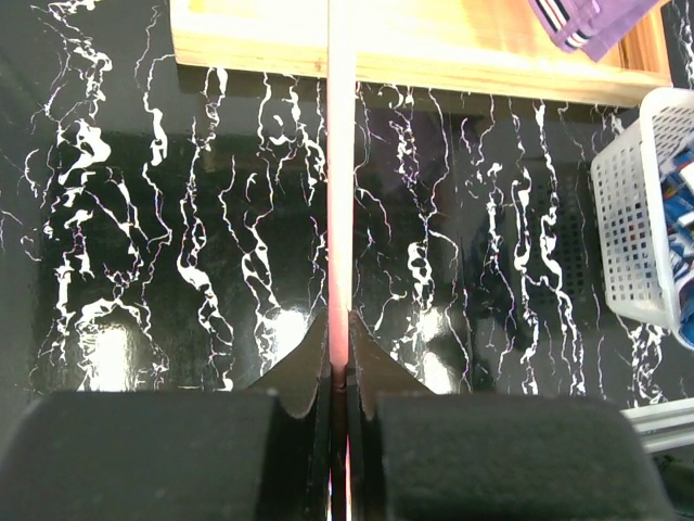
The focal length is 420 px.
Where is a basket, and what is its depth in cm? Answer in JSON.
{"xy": [640, 287], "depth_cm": 44.0}
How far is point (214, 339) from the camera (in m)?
0.367
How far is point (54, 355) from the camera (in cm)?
33.0
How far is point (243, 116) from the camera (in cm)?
39.9
